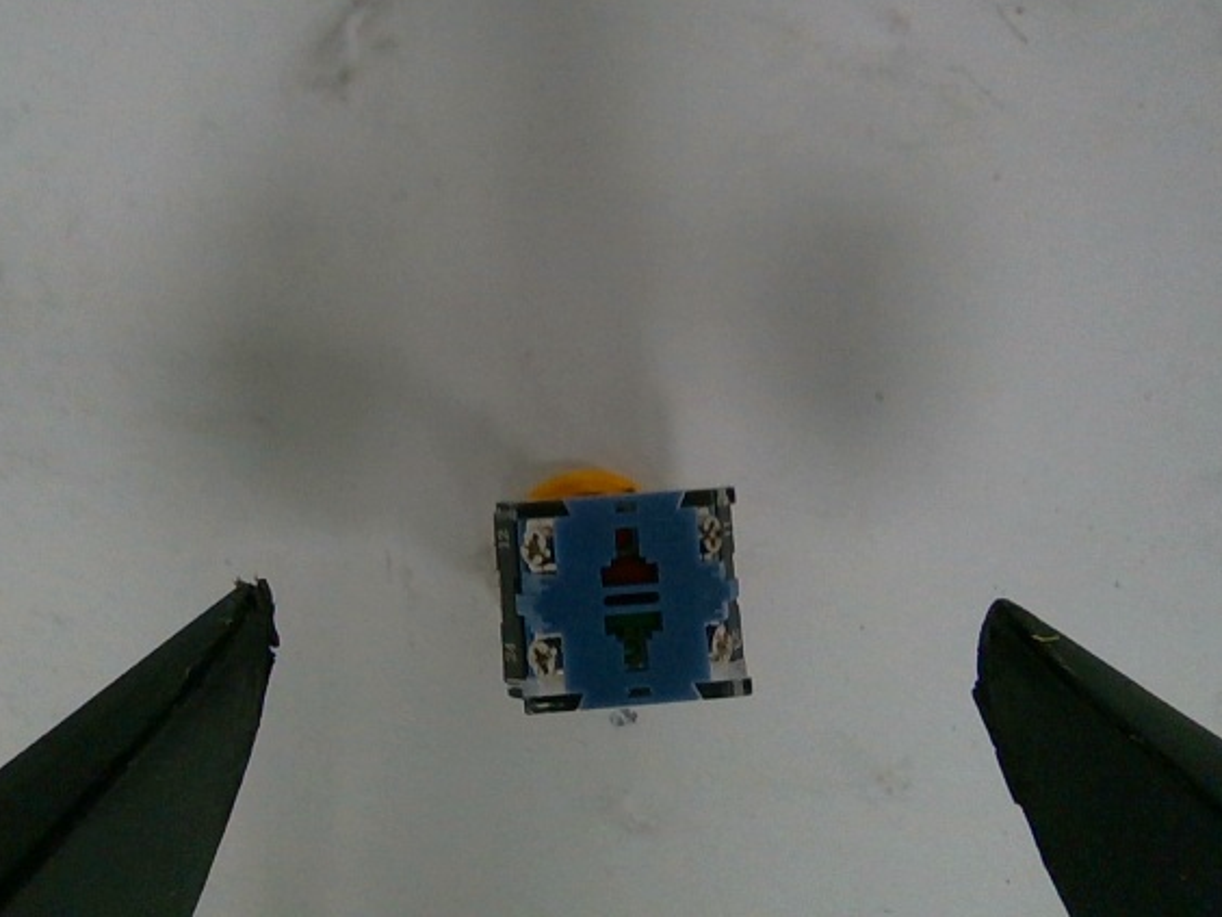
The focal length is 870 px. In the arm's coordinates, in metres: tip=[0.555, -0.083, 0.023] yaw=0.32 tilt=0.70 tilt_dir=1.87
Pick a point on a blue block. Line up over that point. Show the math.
Blue block: pixel (622, 599)
Where the gripper would land: (594, 586)
Gap right in the image ≈ 0.005 m
Gap up in the image ≈ -0.002 m
Image right, in the arm's axes = (cos(yaw), sin(yaw)) = (cos(0.32), sin(0.32)) = (0.949, 0.315)
Image up, in the arm's axes = (-sin(yaw), cos(yaw)) = (-0.315, 0.949)
Move = gap right * image right + gap up * image up = 0.005 * (0.949, 0.315) + (-0.002) * (-0.315, 0.949) = (0.005, 0.000) m
Goal = tip + move = (0.555, -0.083) + (0.005, 0.000) = (0.560, -0.083) m
Distance to move = sqrt(0.005^2 + 0.000^2) = 0.005 m
Lined up to begin with (within 0.02 m)? 0.005 < 0.02, so yes
